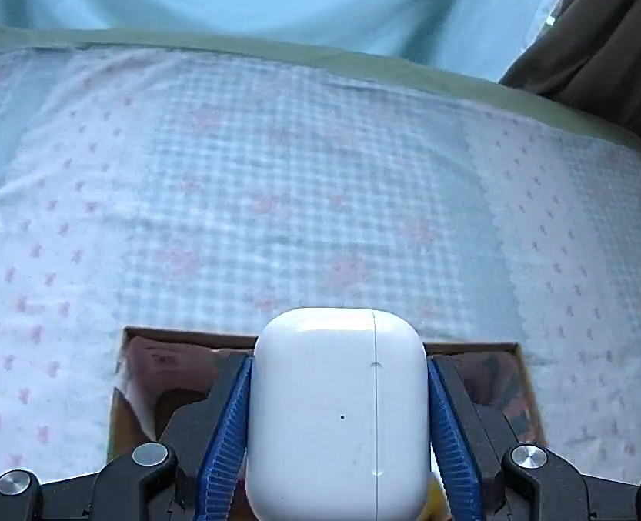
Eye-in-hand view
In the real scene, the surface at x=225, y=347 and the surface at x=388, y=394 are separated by 23.7 cm, point to point.
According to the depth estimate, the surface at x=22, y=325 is 36.9 cm from the camera.
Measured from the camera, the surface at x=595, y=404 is 44.3 cm away.
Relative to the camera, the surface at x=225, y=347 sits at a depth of 31.5 cm.
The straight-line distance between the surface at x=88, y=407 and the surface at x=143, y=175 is 25.7 cm.
